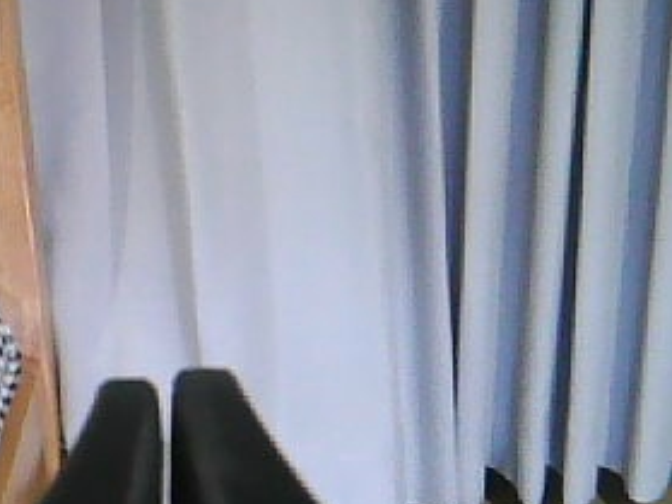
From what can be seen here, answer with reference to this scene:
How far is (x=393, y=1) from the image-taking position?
1.413 meters

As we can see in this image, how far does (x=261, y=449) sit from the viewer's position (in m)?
0.101

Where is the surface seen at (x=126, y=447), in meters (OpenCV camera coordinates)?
(-0.017, 0.016, 0.100)

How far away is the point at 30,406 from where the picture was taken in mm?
1238

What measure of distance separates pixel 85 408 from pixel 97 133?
322mm

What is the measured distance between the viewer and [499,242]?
1561 mm

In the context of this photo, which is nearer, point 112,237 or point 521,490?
point 112,237

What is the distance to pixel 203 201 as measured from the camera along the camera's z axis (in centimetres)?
132.2

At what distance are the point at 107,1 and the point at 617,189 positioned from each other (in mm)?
668

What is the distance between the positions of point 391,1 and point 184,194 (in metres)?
0.341

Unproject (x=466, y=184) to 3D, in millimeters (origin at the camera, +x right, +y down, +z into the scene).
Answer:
(160, -84, 1517)

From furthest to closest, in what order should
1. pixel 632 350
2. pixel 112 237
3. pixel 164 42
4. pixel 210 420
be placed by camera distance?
1. pixel 632 350
2. pixel 112 237
3. pixel 164 42
4. pixel 210 420

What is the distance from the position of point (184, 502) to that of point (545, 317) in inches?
59.86

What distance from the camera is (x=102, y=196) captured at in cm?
136.5

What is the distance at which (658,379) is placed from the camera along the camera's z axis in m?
1.661

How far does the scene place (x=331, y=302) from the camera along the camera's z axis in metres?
1.413

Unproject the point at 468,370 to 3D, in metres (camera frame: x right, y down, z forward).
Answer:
(0.168, 0.151, 1.607)

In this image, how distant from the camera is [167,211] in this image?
1.346 metres

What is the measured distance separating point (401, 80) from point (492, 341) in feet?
1.234

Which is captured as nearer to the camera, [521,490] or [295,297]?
[295,297]

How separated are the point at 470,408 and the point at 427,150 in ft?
1.195

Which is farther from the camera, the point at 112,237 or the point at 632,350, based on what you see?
the point at 632,350

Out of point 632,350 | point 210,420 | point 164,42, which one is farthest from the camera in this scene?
point 632,350
